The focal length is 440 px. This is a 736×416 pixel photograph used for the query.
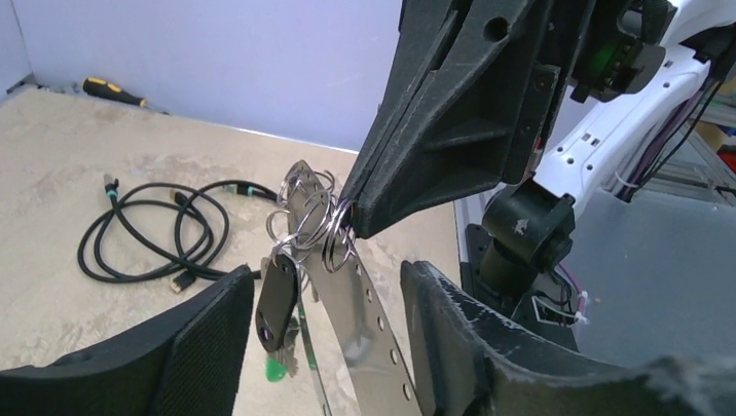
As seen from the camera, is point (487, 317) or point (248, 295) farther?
point (248, 295)

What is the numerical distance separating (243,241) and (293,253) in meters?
0.409

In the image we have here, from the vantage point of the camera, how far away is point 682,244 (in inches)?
26.73

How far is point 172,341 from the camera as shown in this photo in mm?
82

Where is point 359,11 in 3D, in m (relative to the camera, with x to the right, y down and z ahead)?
(-0.013, -0.286, 0.634)

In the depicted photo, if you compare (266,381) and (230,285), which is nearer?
(230,285)

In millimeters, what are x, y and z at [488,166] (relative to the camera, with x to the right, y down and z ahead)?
(51, -17, 186)

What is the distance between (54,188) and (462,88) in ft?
1.901

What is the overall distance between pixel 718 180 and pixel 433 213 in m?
0.638

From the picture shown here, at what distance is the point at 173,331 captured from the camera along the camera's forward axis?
0.286 ft

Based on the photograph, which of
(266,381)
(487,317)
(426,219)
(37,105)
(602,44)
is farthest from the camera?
(37,105)

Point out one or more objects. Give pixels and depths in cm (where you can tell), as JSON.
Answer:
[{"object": "counter", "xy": [8, 203], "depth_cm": 50.7}, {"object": "split rings", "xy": [311, 216]}, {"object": "keyring", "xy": [336, 237]}]

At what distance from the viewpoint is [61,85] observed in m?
0.759

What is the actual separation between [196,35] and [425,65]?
2.121ft

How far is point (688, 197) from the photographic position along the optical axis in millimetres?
795

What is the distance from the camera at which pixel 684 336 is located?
535mm

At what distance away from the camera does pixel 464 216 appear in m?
0.642

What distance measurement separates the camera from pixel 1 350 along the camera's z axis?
1.248ft
